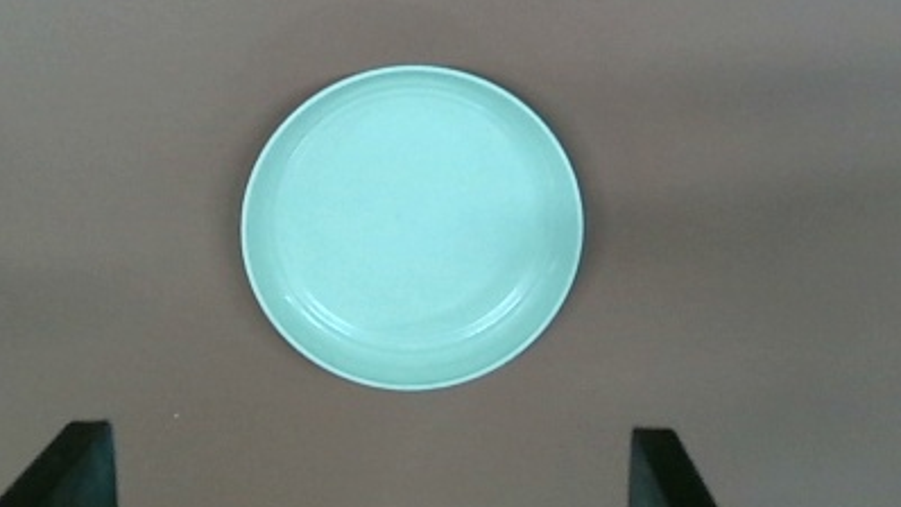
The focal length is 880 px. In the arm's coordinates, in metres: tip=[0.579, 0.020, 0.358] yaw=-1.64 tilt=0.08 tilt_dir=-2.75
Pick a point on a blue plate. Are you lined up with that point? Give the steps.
Blue plate: at (415, 209)
Spot straight below the gripper: (390, 115)
Gap right in the image ≈ 0.014 m
Gap up in the image ≈ -0.058 m
Image right, in the arm's axes = (cos(yaw), sin(yaw)) = (cos(-1.64), sin(-1.64)) = (-0.069, -0.998)
Image up, in the arm's axes = (-sin(yaw), cos(yaw)) = (0.998, -0.069)
Move = gap right · image right + gap up · image up = 0.014 · (-0.069, -0.998) + (-0.058) · (0.998, -0.069) = (-0.059, -0.010) m
Target = tip + move = (0.579, 0.020) + (-0.059, -0.010) = (0.520, 0.010) m
Length of the move = √((-0.059)² + (-0.010)²) = 0.060 m
Lined up (within 0.02 m)? 0.060 ≥ 0.02, so no
